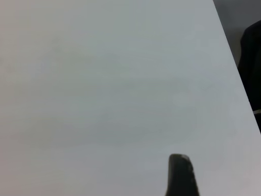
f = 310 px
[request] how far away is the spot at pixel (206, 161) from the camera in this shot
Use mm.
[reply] 495
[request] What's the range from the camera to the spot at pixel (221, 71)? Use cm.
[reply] 58.4
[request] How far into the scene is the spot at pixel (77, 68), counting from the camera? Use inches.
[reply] 22.2
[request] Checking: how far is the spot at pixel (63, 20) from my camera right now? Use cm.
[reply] 61.8
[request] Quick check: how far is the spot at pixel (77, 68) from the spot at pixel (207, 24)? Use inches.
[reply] 11.2
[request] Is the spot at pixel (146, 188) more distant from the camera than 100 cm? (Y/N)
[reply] N
